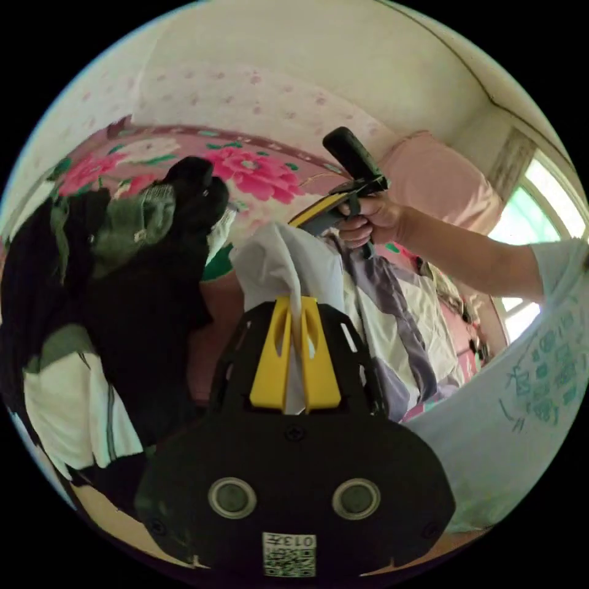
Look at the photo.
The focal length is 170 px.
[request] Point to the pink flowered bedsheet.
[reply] [252, 172]
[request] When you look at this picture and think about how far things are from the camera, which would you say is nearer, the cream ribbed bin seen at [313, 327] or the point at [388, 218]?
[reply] Not visible.
